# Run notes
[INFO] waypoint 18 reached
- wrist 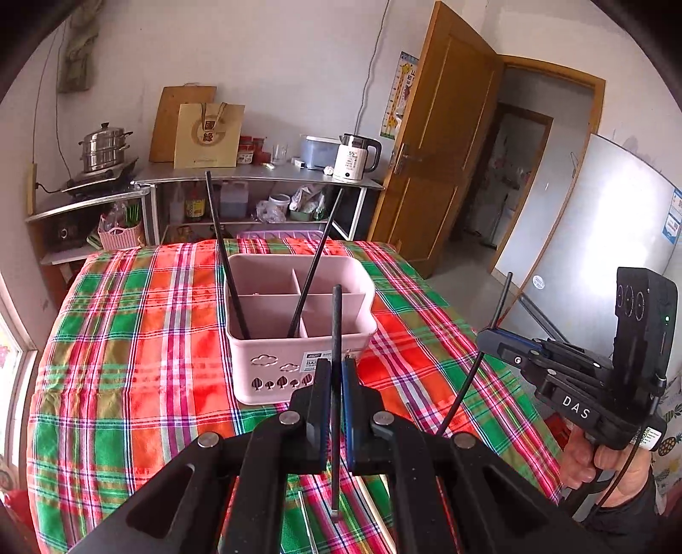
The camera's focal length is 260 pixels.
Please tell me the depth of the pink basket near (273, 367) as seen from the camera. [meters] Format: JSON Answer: {"estimate_m": 0.25}
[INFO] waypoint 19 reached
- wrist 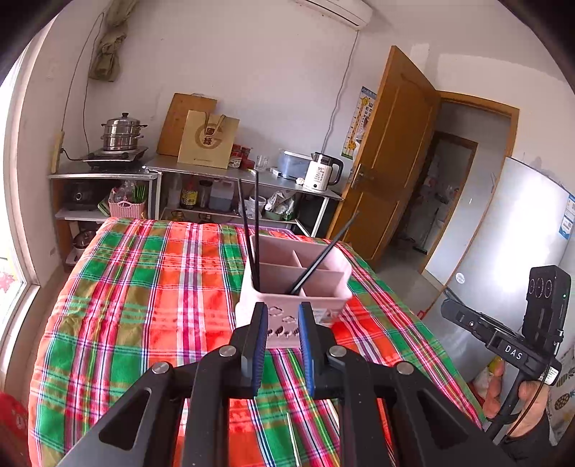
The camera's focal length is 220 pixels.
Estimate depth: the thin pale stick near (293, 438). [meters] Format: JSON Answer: {"estimate_m": 0.20}
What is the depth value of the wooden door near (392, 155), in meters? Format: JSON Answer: {"estimate_m": 1.38}
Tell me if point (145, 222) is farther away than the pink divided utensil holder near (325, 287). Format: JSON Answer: {"estimate": true}
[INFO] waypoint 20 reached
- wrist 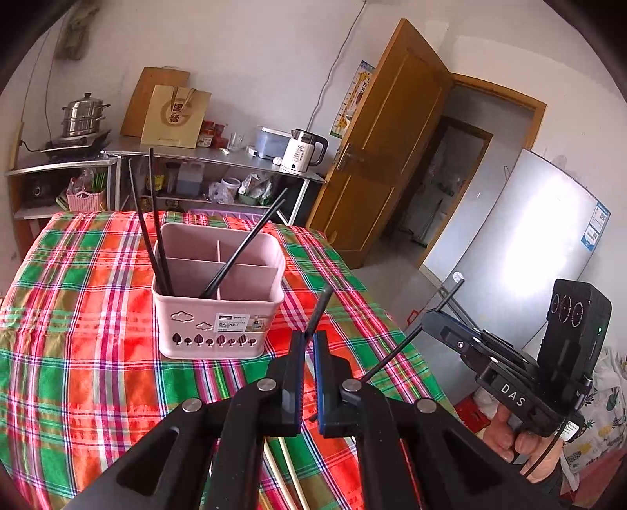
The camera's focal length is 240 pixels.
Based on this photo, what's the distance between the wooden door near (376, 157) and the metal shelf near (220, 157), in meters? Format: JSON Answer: {"estimate_m": 0.98}
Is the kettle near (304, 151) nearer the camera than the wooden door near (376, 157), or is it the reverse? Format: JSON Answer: {"estimate": "kettle"}
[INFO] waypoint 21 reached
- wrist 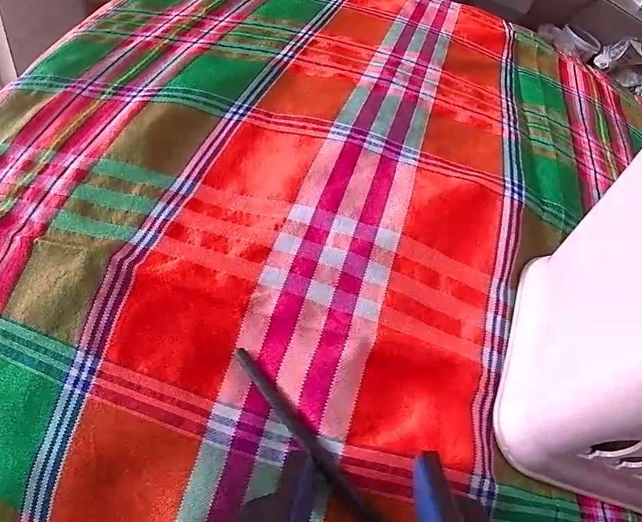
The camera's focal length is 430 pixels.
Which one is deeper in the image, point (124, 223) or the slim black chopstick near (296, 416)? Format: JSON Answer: {"estimate": "point (124, 223)"}
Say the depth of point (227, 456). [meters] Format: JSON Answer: {"estimate_m": 0.11}
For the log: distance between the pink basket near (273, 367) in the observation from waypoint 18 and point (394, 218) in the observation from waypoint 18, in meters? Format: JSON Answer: {"estimate_m": 1.41}
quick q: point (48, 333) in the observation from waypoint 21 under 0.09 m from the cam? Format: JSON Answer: {"estimate": false}
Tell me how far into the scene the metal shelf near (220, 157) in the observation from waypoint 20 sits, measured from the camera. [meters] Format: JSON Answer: {"estimate_m": 1.04}
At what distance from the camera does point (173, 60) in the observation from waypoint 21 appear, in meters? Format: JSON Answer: {"estimate_m": 0.23}
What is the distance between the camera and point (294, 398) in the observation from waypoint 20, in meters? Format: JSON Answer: {"estimate_m": 0.07}
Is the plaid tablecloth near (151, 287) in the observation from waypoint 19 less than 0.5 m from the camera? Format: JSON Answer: {"estimate": true}
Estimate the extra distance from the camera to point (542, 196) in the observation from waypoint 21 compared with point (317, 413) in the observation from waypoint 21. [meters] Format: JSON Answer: {"estimate_m": 0.07}
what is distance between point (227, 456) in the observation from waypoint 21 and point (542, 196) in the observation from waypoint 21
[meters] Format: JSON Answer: {"estimate_m": 0.19}
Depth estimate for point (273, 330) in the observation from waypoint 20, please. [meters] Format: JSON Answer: {"estimate_m": 0.37}
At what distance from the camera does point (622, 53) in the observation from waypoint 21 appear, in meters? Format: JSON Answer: {"estimate_m": 0.92}
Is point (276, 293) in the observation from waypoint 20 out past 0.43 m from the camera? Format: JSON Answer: {"estimate": false}
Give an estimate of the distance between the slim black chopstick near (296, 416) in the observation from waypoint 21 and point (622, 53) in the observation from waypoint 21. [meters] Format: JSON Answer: {"estimate_m": 1.38}
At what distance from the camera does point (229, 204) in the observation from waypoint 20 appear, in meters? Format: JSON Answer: {"estimate_m": 1.43}
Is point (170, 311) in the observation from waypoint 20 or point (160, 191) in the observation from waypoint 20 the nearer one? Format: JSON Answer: {"estimate": "point (170, 311) in the observation from waypoint 20"}
